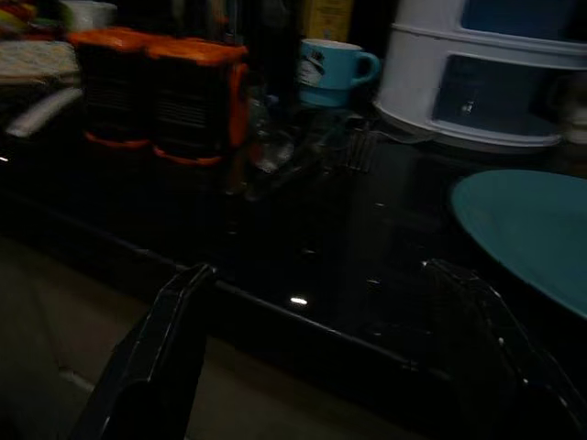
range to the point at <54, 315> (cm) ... 34.5
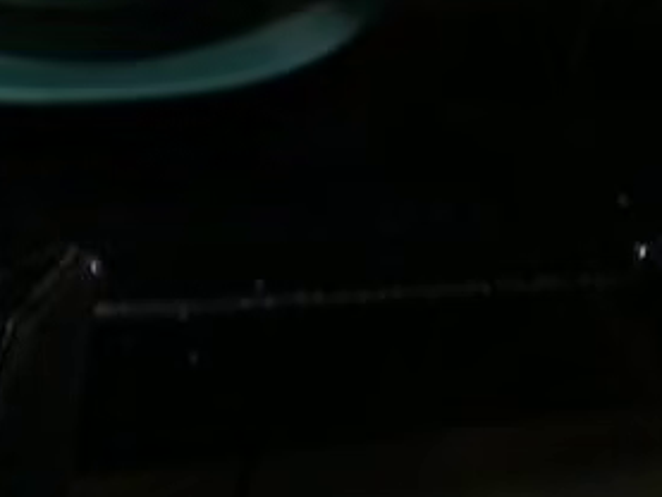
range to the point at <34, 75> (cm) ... 18.7
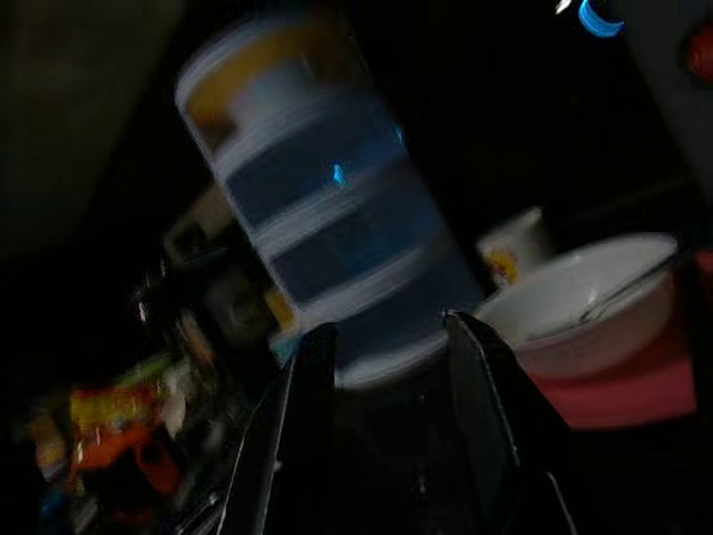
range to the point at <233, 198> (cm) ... 55.9
